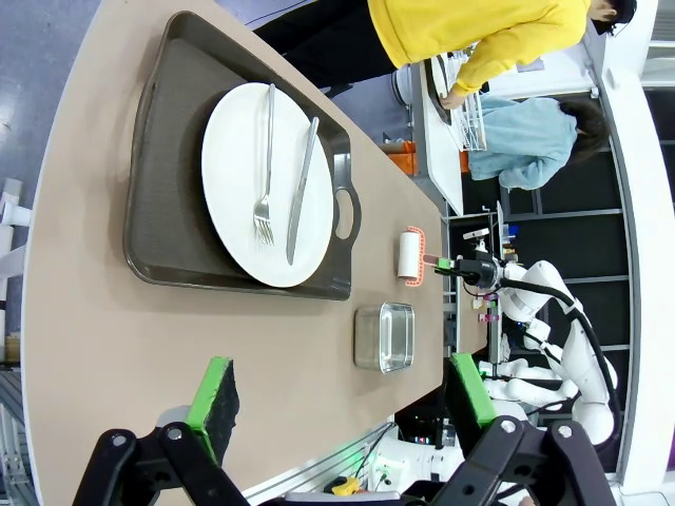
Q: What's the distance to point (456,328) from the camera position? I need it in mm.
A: 2057 mm
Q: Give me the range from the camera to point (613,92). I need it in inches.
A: 130.2 in
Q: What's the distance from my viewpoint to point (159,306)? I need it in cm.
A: 32.9 cm
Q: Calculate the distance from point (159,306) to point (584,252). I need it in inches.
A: 186.8 in
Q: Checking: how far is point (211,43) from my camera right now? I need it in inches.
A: 14.7 in
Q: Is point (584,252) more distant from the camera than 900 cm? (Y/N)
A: N
